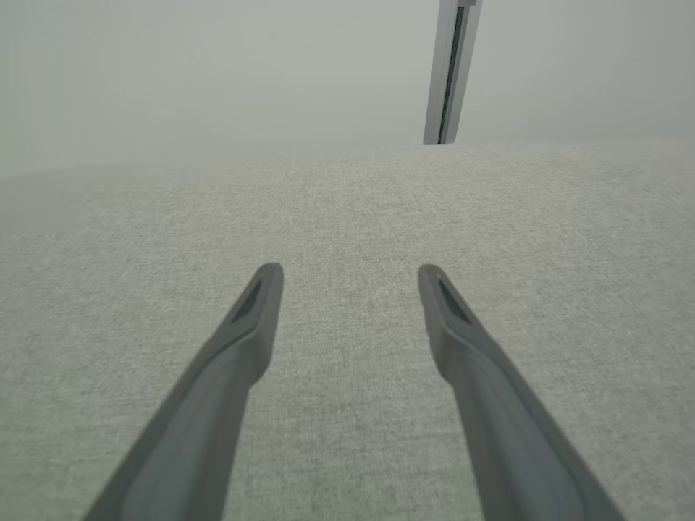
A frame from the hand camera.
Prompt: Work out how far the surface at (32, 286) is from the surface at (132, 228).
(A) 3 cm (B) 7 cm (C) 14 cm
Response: B

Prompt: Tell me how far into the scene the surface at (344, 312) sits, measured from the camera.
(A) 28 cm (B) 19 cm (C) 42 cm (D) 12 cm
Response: B

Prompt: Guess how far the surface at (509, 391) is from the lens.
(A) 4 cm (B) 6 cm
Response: B

